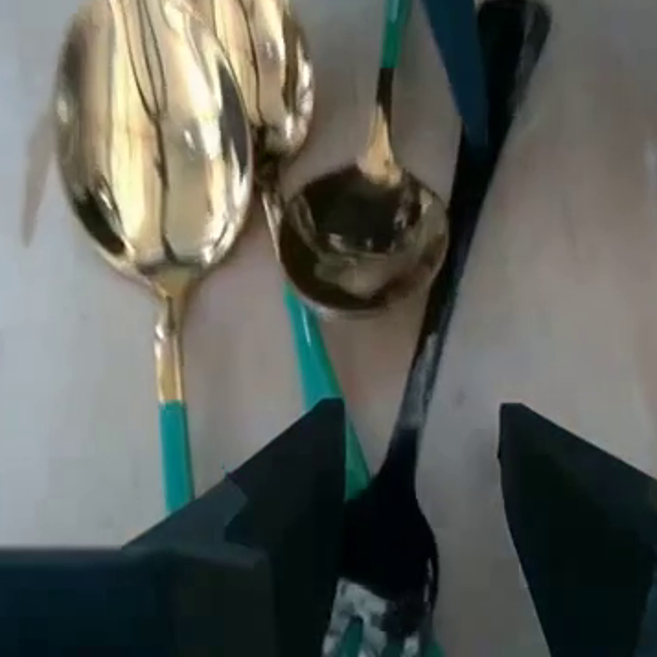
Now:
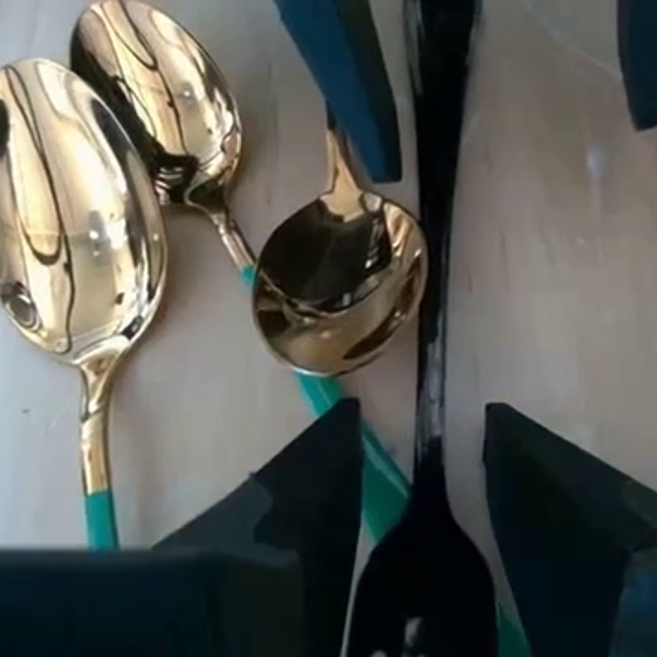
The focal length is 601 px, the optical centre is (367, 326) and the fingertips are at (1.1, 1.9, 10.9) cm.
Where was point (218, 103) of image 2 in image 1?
[298, 61]
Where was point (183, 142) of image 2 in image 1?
[258, 108]
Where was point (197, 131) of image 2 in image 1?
[273, 96]
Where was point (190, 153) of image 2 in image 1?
[263, 120]
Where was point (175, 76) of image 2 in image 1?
[262, 31]
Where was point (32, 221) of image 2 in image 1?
[125, 118]
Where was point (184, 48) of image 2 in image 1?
out of view
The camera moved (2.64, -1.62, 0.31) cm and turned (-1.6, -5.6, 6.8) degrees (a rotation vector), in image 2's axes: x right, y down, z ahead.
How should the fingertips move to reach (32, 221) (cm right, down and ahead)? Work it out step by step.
In image 1: (125, 118)
Lens distortion: small
Corrected for the turn = (125, 118) rotated by (1.6, 5.6, -6.8) degrees = (166, 133)
Shift in x = 166 - 32 = 134 px
Pixels from centre = 166 - 367 = -201 px
Depth = (focal length · move right - pixels from centre · move ahead) / shift = (601 · 2.64 - (-201) · 0.31) / 134 = (1586.64 - (-62.31)) / 134 = 1648.95 / 134 = 12.3 cm
Right of the camera = (x - centre x) · depth / focal length = (32 - 367) · 12.3 / 601 = -6.9 cm
Down from the camera = (y - centre y) · depth / focal length = (221 - 326) · 12.3 / 601 = -2.1 cm
From the fingertips = (right, down, depth) - fingertips = (-6.9, -2.1, 12.3) - (1.1, 1.9, 10.9) = (-8.0, -4.0, 1.4) cm
Between the fingers? no
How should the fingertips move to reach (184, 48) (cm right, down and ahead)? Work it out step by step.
In image 1: out of view, so can't triangulate
Depth by eye ≈ 13.4 cm
Right of the camera = (x - centre x) · depth / focal length = (184 - 367) · 13.4 / 601 = -4.1 cm
Down from the camera = (y - centre y) · depth / focal length = (48 - 326) · 13.4 / 601 = -6.2 cm
From the fingertips = (right, down, depth) - fingertips = (-4.1, -6.2, 13.4) - (1.1, 1.9, 10.9) = (-5.2, -8.1, 2.5) cm
Between the fingers? no
